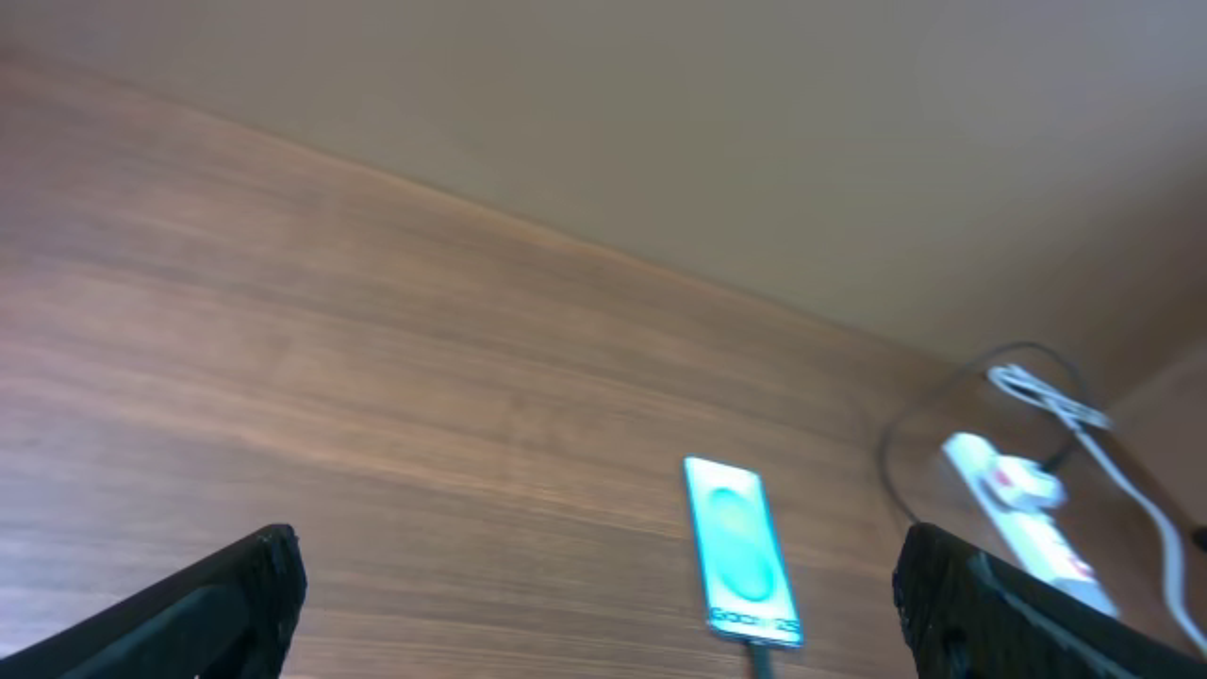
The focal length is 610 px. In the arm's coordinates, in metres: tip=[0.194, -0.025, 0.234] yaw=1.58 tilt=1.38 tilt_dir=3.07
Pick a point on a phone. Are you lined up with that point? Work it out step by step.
Phone: pixel (744, 574)
Spot straight below the gripper: below the image
Offset right in the image: about 0.210 m
Offset up in the image: about 0.182 m
Image right, in the arm's axes = (cos(yaw), sin(yaw)) = (cos(1.58), sin(1.58)) = (-0.009, 1.000)
Image up, in the arm's axes = (-sin(yaw), cos(yaw)) = (-1.000, -0.009)
Move = offset right * image right + offset up * image up = 0.210 * (-0.009, 1.000) + 0.182 * (-1.000, -0.009) = (-0.184, 0.208) m
Target = tip + move = (0.194, -0.025) + (-0.184, 0.208) = (0.010, 0.183) m
Distance to move = sqrt((-0.184)^2 + 0.208^2) = 0.278 m
Lined up (within 0.02 m)? 0.278 >= 0.02, so no
